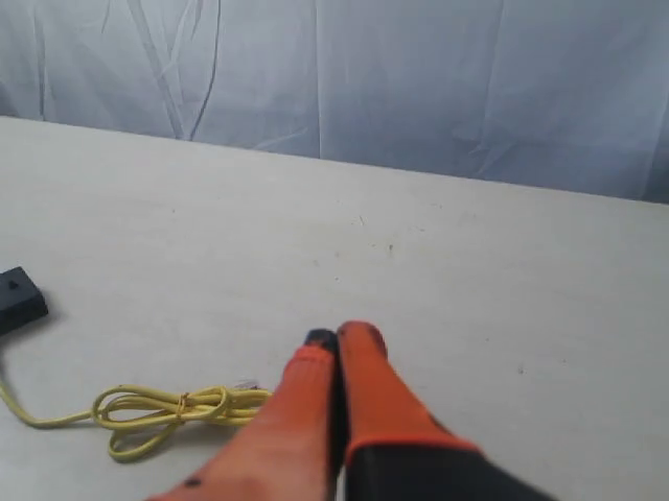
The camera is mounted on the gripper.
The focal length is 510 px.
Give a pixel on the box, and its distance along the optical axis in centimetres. column 16, row 294, 43.7 centimetres
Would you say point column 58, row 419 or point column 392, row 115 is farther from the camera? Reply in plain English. The more distant is point column 392, row 115.
